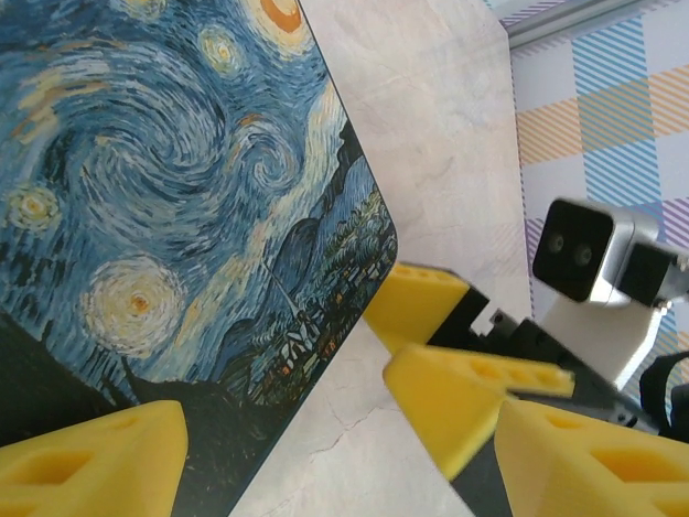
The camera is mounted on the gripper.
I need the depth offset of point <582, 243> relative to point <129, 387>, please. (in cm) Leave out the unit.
9.1
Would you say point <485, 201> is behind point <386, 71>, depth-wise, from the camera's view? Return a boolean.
True
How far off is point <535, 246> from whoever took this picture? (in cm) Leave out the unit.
69.3
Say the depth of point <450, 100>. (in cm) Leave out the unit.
45.3
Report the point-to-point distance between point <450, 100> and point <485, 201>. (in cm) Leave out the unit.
12.5
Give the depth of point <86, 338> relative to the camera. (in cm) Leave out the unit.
9.0
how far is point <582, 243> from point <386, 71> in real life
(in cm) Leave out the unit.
23.0
